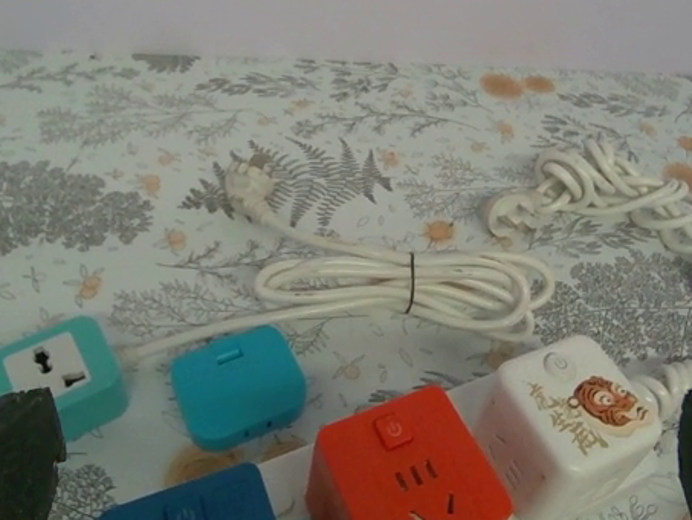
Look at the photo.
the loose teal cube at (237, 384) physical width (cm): 6.5
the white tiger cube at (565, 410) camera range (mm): 277
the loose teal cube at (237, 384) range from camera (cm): 34.9
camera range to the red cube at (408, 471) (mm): 251
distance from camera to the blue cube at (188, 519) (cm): 22.7
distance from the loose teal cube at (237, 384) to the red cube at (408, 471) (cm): 12.8
